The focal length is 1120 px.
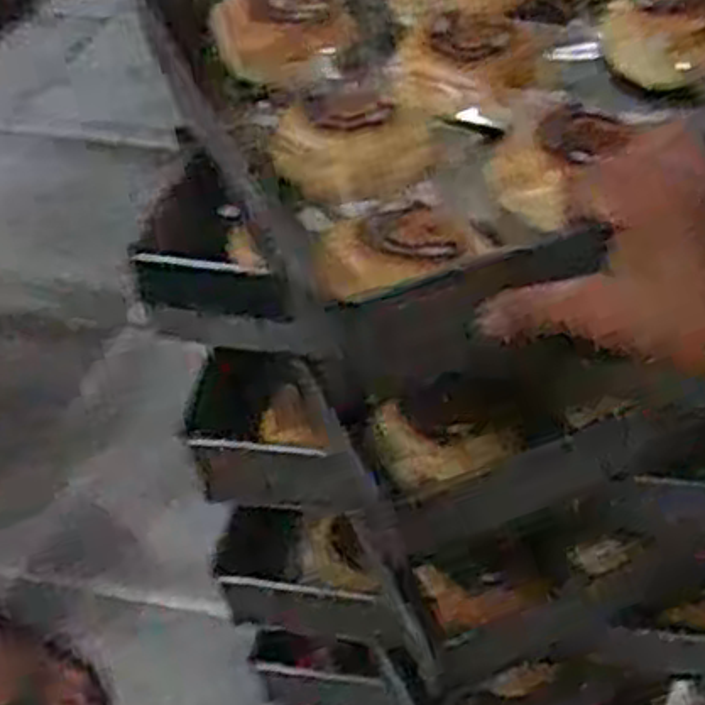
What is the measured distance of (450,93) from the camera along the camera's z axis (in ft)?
2.291

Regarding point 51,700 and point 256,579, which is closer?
point 256,579

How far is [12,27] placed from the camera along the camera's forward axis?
2084mm

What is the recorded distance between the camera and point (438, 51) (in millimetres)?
717

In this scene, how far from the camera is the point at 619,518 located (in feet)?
2.685

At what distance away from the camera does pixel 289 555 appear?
2.892 feet

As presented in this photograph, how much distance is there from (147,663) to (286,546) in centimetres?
35.6

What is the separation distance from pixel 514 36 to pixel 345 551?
40.9 cm

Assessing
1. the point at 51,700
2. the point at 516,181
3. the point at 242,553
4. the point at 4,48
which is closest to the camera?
the point at 516,181

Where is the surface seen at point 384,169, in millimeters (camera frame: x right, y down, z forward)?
(19, -108, 660)

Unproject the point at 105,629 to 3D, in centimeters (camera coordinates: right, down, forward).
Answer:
(-24.7, 28.0, 118.0)

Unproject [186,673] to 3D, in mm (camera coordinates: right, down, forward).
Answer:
(-162, 319, 1152)

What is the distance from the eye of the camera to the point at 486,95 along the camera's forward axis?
27.13 inches

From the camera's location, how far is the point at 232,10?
2.581 feet

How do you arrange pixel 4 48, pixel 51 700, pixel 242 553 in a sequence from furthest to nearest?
pixel 4 48, pixel 51 700, pixel 242 553

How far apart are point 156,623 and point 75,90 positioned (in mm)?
1203

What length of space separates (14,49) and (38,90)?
0.090 m

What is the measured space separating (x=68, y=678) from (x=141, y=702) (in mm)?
77

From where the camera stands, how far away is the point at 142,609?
1192 millimetres

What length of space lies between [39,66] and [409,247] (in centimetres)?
170.0

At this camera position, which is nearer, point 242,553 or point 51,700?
point 242,553

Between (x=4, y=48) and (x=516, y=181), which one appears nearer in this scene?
(x=516, y=181)

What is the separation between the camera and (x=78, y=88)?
207.9 centimetres
